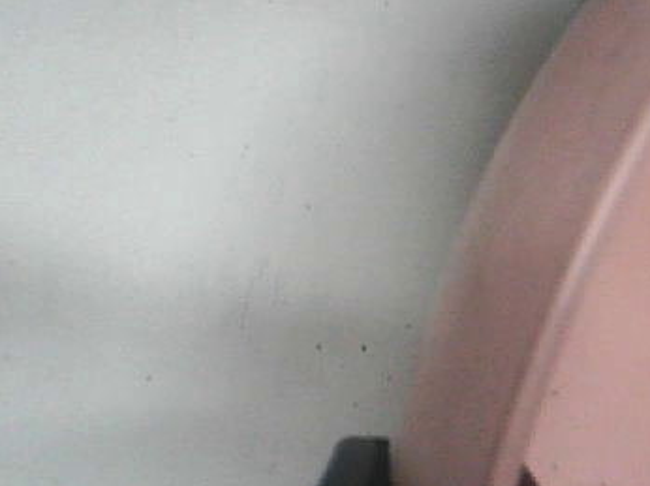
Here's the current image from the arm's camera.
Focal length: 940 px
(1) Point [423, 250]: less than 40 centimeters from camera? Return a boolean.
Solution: true
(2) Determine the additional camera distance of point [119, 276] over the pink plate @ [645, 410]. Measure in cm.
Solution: 3.7 centimeters
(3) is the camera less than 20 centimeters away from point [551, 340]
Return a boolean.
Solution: true
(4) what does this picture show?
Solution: a close-up of a pale grey, speckled surface with part of a round pink object, maybe a plate or dish, on the right and a dark gripper tip poking in at the bottom.
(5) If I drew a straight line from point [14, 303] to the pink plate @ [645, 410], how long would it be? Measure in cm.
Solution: 10.8 centimeters
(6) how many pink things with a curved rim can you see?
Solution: there's just one.
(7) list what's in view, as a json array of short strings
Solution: ["pink round object with a raised rim", "pale grey surface with dark specks", "dark gripper tip at the bottom edge"]
